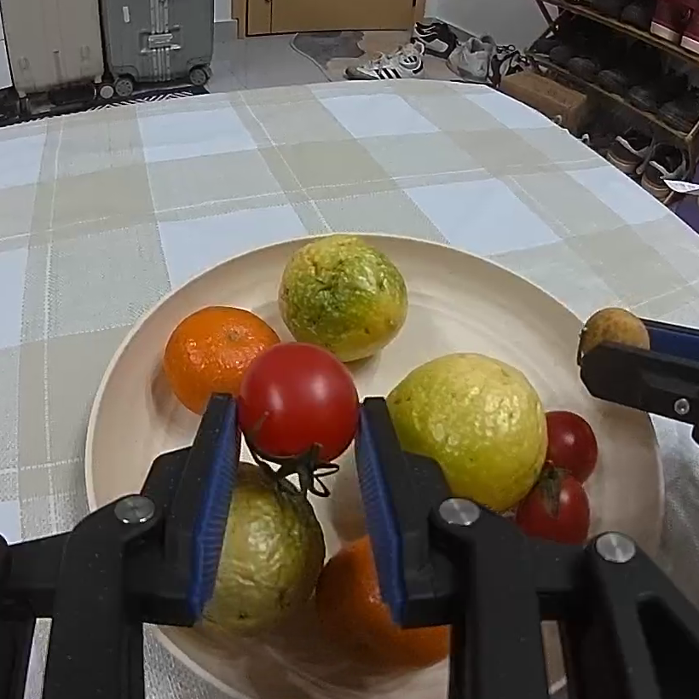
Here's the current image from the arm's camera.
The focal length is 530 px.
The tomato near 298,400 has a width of 28mm.
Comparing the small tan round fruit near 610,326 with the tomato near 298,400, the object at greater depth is the small tan round fruit.
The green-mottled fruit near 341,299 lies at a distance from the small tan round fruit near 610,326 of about 108mm.
